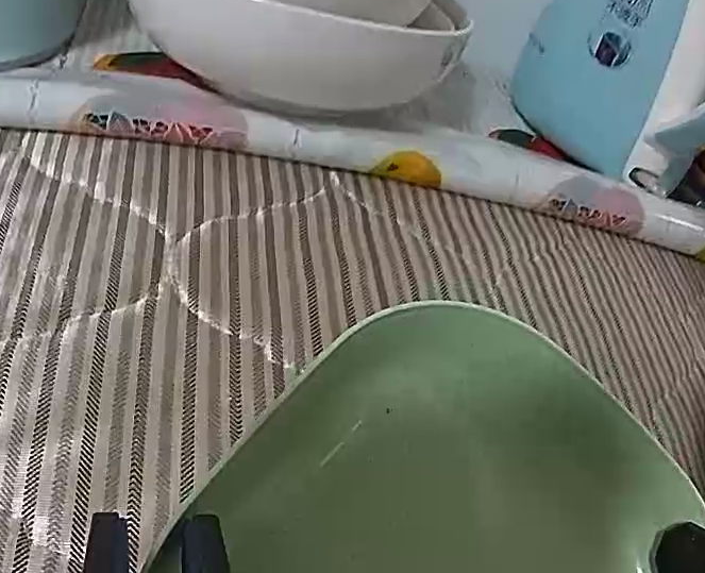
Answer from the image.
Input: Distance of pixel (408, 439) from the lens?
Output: About 16.1 cm.
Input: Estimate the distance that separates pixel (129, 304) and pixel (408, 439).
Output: About 12.4 cm.
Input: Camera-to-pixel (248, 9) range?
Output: About 26.0 cm.
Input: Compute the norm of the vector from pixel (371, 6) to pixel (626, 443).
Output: About 21.9 cm.
